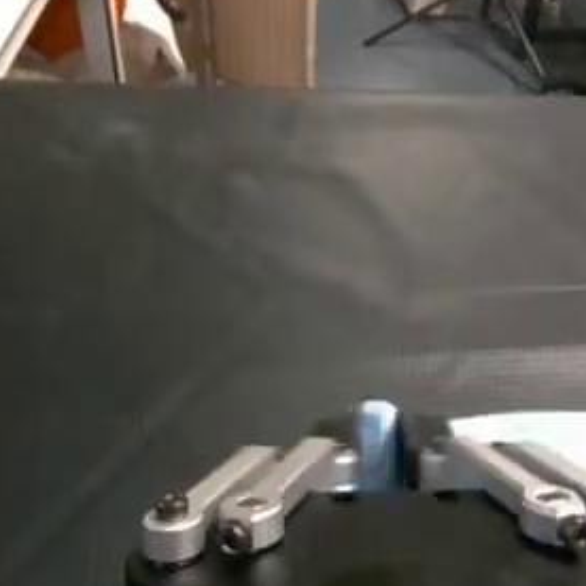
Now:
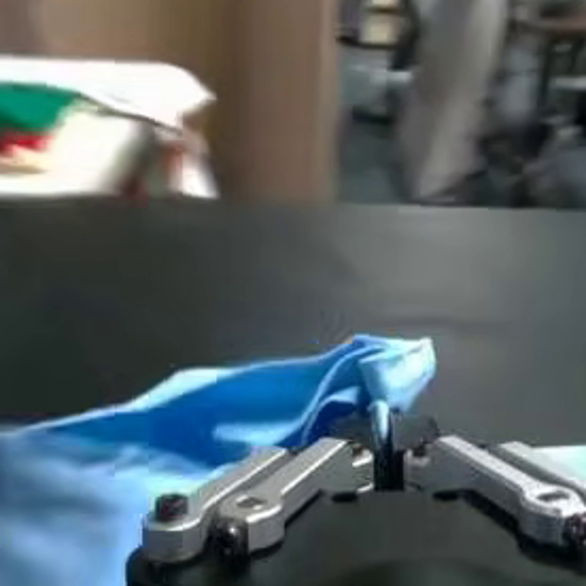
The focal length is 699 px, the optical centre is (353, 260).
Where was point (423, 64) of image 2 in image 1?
out of view
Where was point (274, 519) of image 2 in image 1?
moved
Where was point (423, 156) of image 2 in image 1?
out of view
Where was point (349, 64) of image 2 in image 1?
out of view
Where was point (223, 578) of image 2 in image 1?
on the gripper
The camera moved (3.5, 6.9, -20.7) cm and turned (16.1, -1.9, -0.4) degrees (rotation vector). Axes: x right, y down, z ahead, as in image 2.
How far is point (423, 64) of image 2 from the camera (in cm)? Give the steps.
In image 1: out of view, so can't triangulate
Depth by eye ~ 292.7 cm
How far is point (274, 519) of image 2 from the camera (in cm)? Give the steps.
In image 1: it moved, so can't triangulate
Depth by eye ~ 15.6 cm
